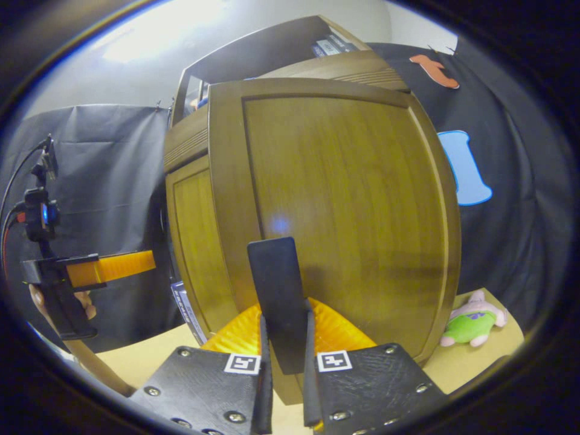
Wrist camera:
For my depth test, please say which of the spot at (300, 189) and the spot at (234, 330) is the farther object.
The spot at (300, 189).
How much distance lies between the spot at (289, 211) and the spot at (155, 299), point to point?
Around 107.3 cm.
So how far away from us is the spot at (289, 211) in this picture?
Around 16.1 cm.
